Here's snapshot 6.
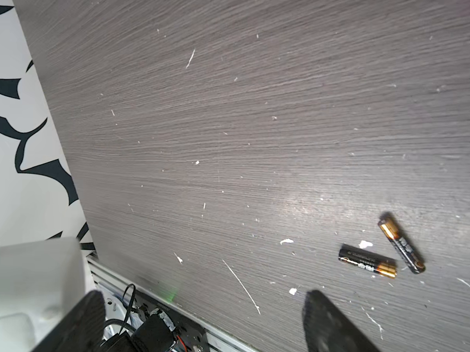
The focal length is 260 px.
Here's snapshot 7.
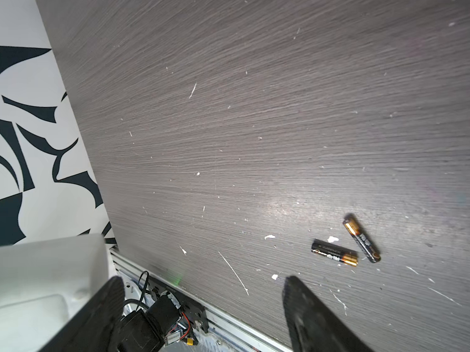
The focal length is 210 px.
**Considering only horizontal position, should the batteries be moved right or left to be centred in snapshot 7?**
Left.

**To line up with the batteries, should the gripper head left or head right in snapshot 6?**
Right.

